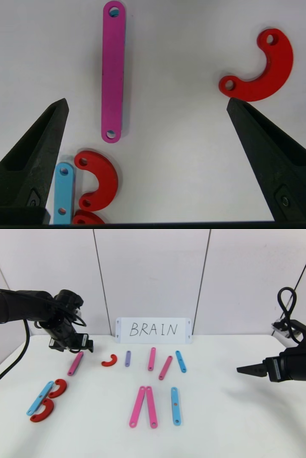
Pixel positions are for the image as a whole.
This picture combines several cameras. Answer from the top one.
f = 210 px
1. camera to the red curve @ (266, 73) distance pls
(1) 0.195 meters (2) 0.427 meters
1
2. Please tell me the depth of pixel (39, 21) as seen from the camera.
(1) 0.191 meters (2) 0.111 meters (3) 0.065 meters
1
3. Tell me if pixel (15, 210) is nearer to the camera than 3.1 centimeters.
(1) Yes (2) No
2
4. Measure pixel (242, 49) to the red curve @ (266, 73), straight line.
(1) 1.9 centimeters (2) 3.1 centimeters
2
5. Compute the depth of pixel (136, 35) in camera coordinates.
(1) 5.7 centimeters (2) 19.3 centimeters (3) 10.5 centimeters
2
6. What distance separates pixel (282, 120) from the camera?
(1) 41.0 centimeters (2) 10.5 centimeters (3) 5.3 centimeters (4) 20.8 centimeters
4
